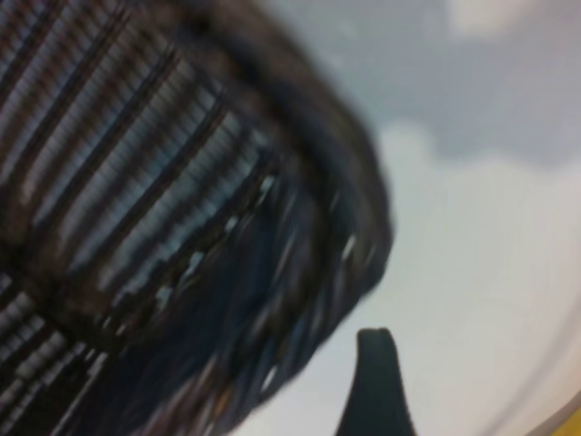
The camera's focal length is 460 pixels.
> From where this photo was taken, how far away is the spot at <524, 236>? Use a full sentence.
The range from the camera to the spot at <524, 236> is 27.7 cm.
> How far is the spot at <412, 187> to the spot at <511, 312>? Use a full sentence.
As the crow flies, the spot at <412, 187> to the spot at <511, 312> is 9.3 cm.
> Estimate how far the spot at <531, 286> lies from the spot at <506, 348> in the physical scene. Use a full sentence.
distance from the spot at <506, 348> to the spot at <531, 286> is roughly 3.9 cm
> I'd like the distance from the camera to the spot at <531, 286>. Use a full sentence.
Relative to the camera, the spot at <531, 286> sits at a depth of 27.5 cm.
